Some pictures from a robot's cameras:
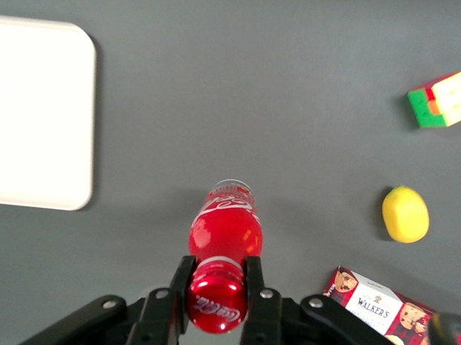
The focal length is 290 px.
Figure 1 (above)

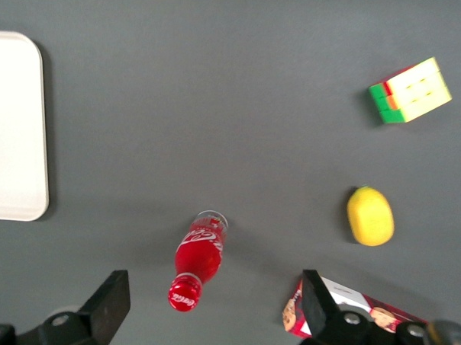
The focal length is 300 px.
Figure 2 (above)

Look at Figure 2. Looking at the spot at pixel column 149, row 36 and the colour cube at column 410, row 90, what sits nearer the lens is the colour cube at column 410, row 90.
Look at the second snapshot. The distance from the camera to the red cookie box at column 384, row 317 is 411 mm.
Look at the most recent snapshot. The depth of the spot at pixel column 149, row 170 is 430 mm.
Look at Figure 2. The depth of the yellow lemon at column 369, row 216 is 382 mm.
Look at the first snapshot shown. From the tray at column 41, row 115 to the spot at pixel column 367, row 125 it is 484 mm.
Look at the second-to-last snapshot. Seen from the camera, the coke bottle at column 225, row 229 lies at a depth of 179 mm.
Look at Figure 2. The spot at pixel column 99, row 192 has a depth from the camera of 438 mm.
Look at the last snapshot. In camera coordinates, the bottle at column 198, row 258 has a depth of 306 mm.
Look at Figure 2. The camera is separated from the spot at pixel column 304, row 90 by 406 mm.
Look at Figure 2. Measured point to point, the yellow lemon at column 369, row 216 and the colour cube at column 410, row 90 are 162 mm apart.
